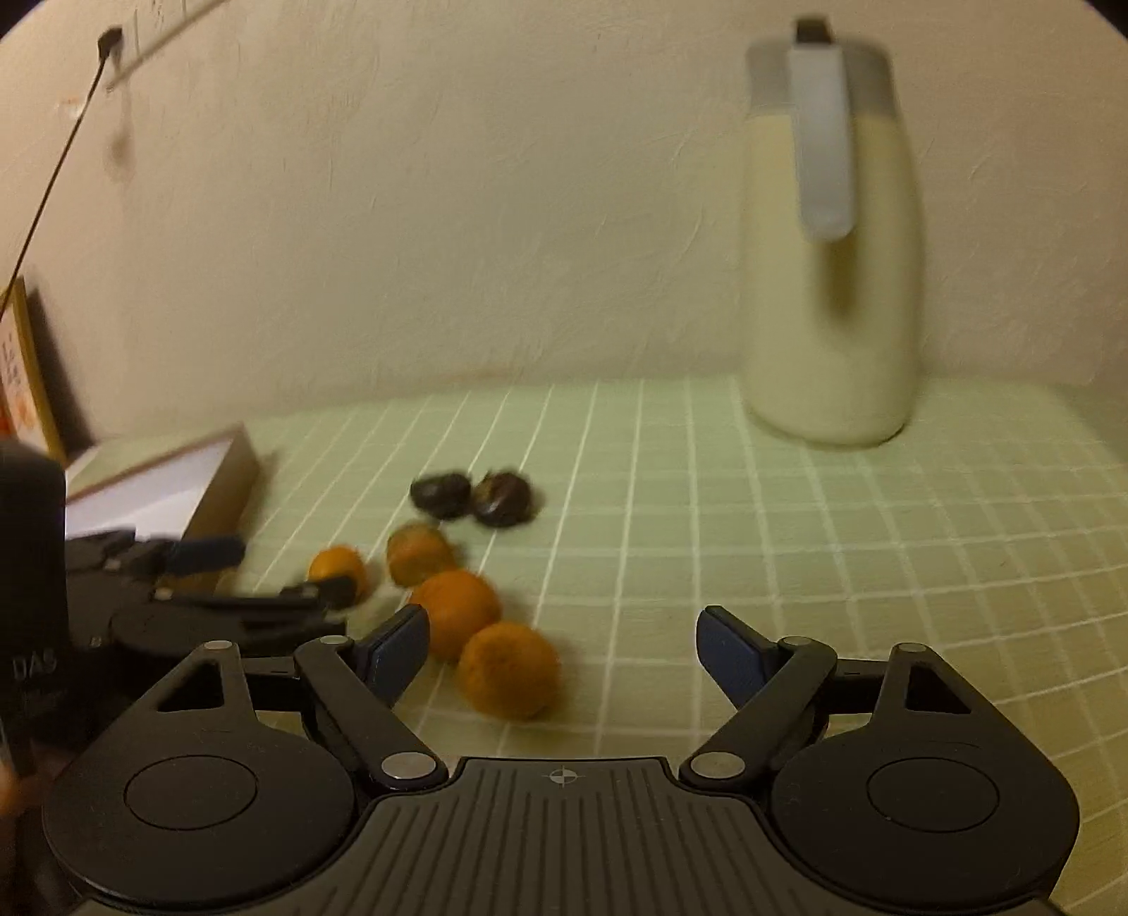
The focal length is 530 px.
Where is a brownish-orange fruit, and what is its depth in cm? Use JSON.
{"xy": [419, 552], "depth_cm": 26.3}
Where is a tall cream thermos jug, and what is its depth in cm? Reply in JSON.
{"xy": [830, 282], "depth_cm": 25.8}
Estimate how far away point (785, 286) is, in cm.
28.0
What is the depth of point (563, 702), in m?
0.208
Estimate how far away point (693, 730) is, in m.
0.188
